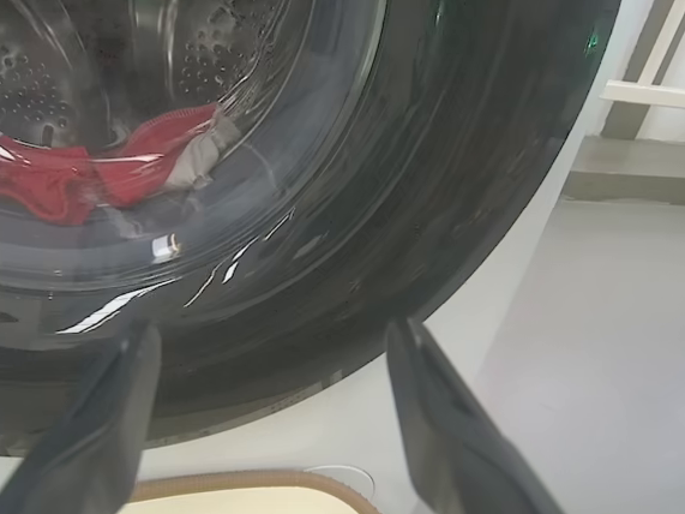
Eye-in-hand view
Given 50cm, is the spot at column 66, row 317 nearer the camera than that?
Yes.

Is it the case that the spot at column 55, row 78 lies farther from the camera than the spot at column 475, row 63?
Yes.

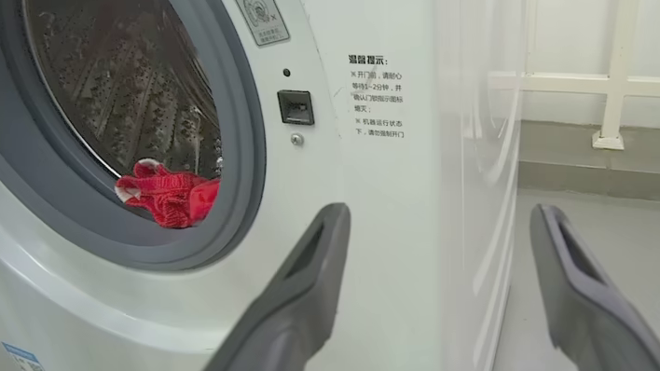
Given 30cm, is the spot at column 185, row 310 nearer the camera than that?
No.

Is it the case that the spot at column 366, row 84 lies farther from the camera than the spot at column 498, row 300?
No.

